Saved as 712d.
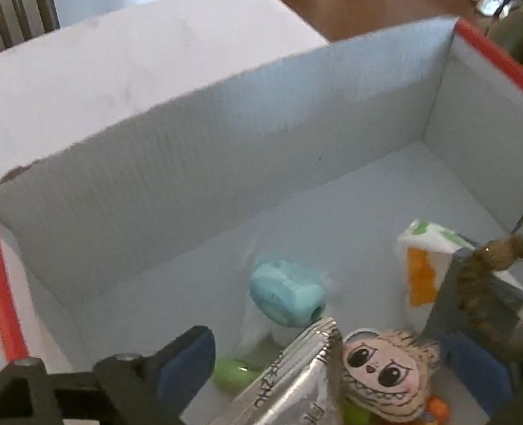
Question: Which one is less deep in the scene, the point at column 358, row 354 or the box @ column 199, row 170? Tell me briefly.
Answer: That's the point at column 358, row 354.

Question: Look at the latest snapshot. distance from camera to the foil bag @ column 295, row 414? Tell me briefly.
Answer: Depth: 17.8 cm.

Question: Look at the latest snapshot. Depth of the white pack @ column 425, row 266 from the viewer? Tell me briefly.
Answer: I'd say 21.9 cm.

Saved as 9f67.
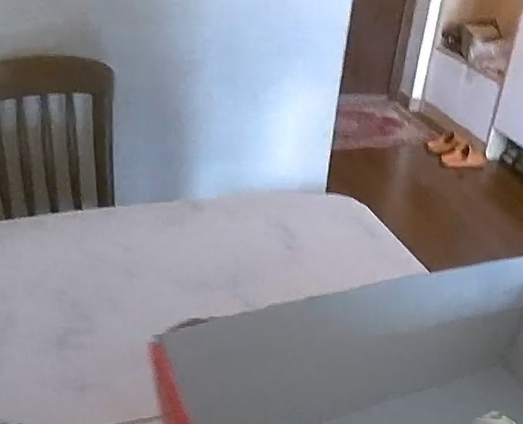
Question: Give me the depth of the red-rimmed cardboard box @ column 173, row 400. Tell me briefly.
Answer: Approximately 26.0 cm.

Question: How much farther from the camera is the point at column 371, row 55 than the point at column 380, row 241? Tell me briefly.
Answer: 250.1 cm behind.

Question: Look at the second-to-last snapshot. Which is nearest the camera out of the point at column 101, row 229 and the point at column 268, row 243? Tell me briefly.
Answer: The closer one is the point at column 101, row 229.

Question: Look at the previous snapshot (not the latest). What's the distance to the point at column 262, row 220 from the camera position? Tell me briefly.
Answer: It's roughly 29.1 cm from the lens.

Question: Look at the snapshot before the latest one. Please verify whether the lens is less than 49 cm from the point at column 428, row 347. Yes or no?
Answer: yes

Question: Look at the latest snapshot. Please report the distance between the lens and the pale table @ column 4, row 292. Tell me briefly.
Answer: 48.6 cm, roughly.

